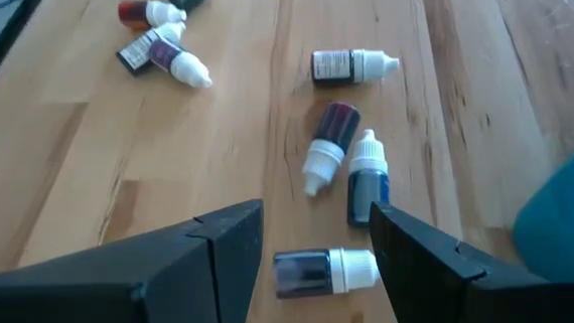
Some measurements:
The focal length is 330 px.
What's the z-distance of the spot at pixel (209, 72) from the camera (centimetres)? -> ~21.4 centimetres
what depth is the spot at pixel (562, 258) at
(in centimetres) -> ~10.8 centimetres
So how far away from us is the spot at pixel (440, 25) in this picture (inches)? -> ~7.9 inches
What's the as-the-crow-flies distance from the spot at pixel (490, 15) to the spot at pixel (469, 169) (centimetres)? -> ~11.0 centimetres
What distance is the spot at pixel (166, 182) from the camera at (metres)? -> ~0.180 metres
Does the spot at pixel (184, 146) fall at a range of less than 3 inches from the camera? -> No
